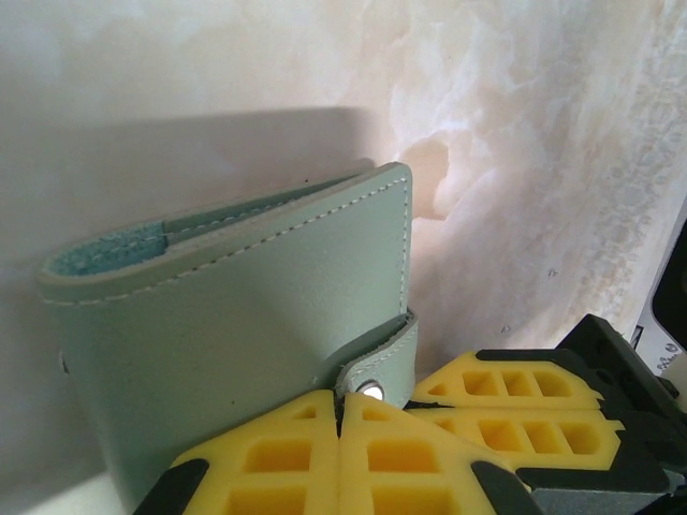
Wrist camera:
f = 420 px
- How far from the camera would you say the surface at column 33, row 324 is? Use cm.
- 6.6cm
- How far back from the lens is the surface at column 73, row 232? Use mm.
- 66mm
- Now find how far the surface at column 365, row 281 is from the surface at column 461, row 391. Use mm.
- 66mm
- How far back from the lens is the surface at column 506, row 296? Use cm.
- 20.4cm
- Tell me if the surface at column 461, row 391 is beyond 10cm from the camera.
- yes
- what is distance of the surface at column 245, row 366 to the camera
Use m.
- 0.074m
